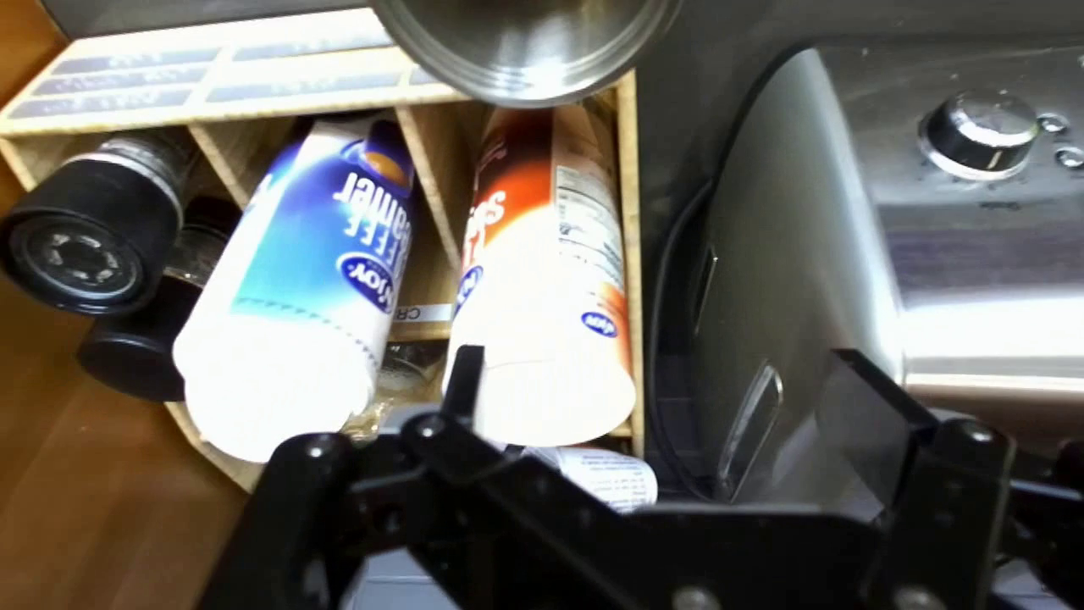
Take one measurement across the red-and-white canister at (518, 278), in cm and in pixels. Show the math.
Actual size: about 6.9 cm
Opposite edges: (459, 284), (623, 269)
Apparent size = sqrt((623 - 459)^2 + (284 - 269)^2) = 165 px
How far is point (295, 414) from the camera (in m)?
0.241
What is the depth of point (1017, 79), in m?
0.265
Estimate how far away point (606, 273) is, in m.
0.255
